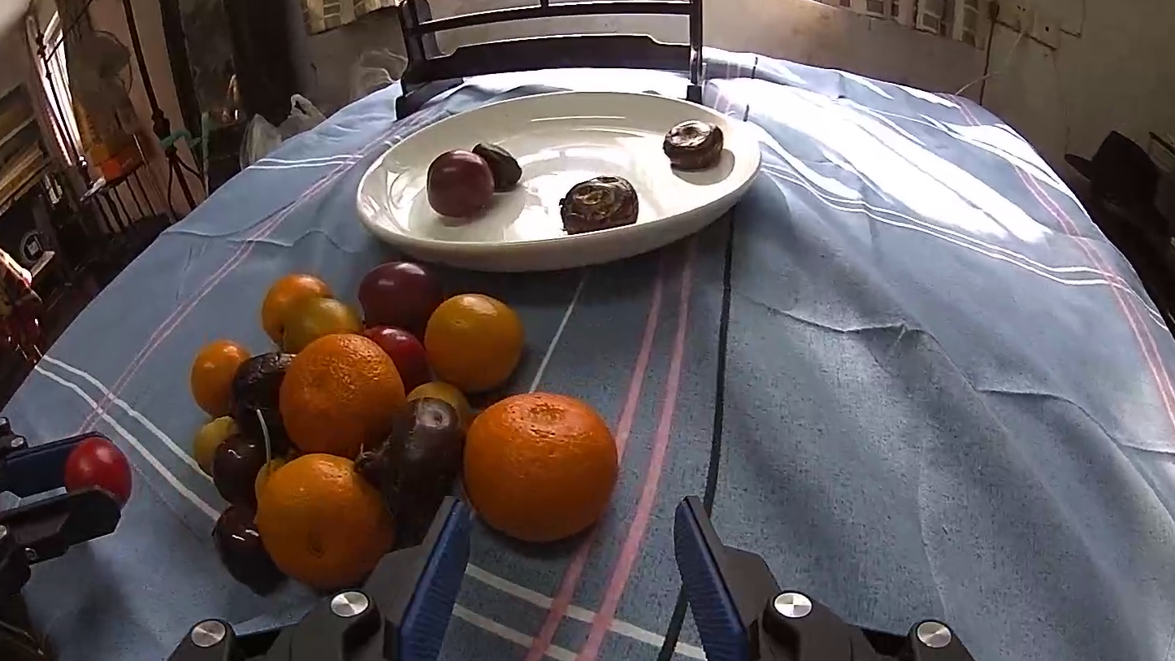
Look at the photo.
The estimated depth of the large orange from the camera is 13.0 centimeters.
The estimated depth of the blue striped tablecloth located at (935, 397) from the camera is 16.4 centimeters.
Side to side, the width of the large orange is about 4.3 centimeters.
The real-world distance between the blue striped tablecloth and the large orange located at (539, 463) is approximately 16.0 centimeters.
